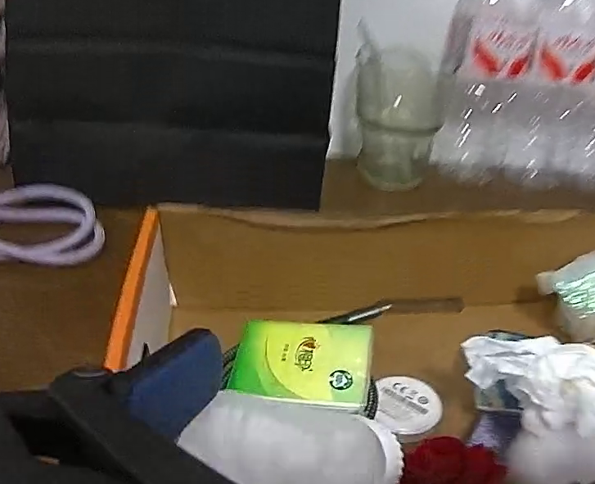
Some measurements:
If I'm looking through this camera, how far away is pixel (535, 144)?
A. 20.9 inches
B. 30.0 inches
A
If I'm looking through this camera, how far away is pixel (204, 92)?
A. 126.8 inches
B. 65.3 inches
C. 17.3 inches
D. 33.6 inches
C
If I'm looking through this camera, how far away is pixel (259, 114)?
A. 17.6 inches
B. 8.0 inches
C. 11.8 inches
A
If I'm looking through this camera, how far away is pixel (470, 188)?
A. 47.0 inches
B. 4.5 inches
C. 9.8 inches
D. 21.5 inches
D
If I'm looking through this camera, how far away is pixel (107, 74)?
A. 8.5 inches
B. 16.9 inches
B
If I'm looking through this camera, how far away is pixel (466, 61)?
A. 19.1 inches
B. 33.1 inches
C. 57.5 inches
A
